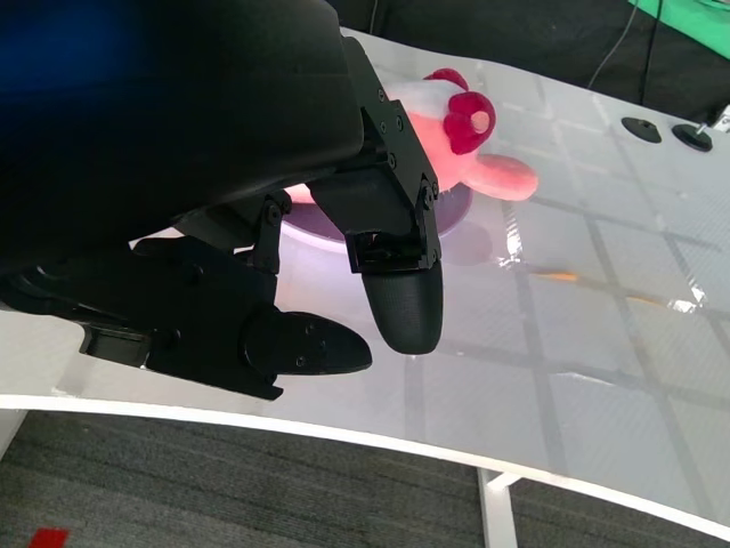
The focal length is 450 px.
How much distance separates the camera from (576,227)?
42.3 centimetres

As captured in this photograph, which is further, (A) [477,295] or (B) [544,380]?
(A) [477,295]

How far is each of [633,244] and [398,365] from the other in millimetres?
290

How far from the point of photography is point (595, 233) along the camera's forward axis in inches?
16.74

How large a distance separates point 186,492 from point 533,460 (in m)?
0.755

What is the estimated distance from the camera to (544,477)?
0.258 m

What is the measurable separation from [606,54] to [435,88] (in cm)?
85.4

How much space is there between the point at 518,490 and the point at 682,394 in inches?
29.73

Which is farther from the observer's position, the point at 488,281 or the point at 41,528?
the point at 41,528

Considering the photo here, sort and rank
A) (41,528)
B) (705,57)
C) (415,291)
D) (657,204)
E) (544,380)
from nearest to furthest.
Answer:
1. (415,291)
2. (544,380)
3. (657,204)
4. (41,528)
5. (705,57)

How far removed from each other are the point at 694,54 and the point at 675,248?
2.207 ft

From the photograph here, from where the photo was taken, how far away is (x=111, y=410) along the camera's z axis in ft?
0.738

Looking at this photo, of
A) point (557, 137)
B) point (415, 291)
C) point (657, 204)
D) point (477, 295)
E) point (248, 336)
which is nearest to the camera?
point (248, 336)

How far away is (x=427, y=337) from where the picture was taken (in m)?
0.142

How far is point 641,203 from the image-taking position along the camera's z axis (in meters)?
0.482

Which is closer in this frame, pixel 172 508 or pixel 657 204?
pixel 657 204

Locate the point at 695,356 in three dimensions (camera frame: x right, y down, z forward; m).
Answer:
(0.252, 0.064, 0.348)

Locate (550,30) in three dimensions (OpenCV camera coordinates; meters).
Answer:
(0.375, -0.511, 0.939)

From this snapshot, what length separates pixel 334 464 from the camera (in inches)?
35.73

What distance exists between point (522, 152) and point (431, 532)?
2.427 ft

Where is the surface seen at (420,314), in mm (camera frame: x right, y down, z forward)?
(15, 12, 137)

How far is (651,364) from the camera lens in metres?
0.331

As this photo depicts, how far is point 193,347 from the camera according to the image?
92mm
